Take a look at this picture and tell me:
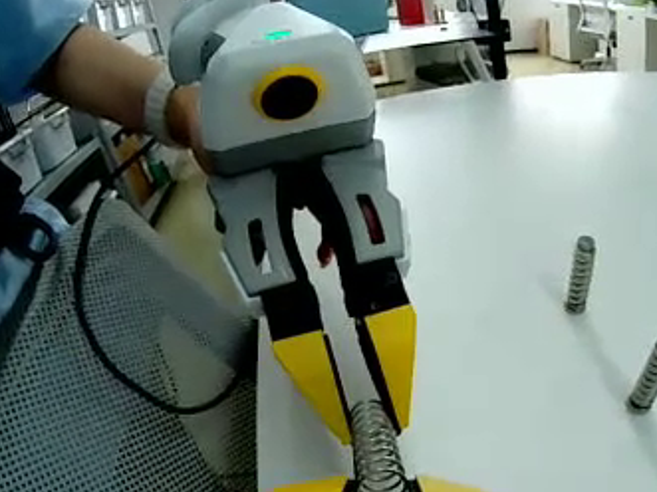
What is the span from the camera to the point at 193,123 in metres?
0.227

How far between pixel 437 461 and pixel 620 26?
13.867ft

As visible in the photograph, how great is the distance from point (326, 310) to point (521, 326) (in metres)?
0.146

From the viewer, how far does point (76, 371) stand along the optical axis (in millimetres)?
204

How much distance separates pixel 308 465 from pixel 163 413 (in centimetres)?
10.0

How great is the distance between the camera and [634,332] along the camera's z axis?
0.227 m

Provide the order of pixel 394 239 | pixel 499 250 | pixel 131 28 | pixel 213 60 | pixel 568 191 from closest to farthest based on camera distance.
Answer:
pixel 213 60, pixel 394 239, pixel 499 250, pixel 568 191, pixel 131 28

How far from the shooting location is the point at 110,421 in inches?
8.07

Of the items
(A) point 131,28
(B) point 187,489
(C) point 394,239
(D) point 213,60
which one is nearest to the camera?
(D) point 213,60

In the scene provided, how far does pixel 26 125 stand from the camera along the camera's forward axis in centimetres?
151.8

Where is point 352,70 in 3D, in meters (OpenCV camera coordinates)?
(0.008, -0.067, 0.151)

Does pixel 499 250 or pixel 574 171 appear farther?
pixel 574 171

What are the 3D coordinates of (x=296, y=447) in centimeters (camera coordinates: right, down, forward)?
(-2.1, 11.8, 22.9)

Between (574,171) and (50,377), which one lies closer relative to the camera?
(50,377)

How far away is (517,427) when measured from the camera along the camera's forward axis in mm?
202

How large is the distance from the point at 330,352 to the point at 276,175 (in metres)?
0.084

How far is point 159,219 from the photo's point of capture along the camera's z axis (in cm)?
279.8

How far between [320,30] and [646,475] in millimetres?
262

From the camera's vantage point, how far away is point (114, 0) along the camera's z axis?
8.107ft

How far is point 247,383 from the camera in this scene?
31.3 cm

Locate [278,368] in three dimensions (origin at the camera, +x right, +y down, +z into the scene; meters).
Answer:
(-0.036, 0.085, 0.285)

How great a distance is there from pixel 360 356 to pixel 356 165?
0.141m
